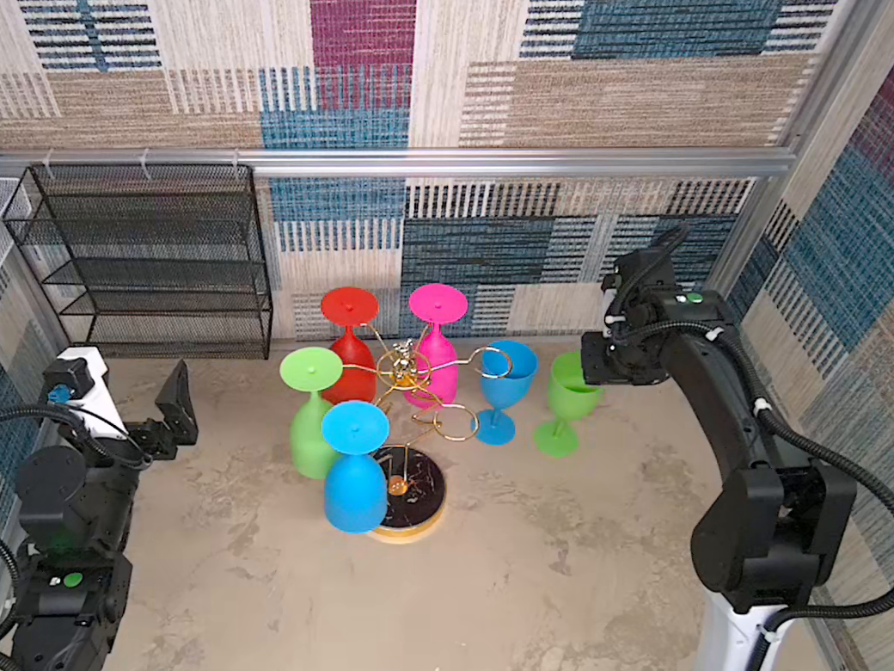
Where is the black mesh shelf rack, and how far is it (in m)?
(152, 261), 1.118 m
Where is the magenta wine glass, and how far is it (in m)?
(436, 304), 0.851 m
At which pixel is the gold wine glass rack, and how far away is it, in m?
(414, 478), 1.030 m
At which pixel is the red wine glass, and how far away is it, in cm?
(350, 307), 84.9 cm
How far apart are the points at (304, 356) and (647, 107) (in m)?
0.609
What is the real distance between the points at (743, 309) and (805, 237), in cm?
17.6
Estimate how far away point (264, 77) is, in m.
0.877
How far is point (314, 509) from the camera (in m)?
0.846
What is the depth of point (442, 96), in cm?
90.5
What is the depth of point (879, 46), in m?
0.814
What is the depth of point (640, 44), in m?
0.852
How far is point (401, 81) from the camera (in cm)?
88.7
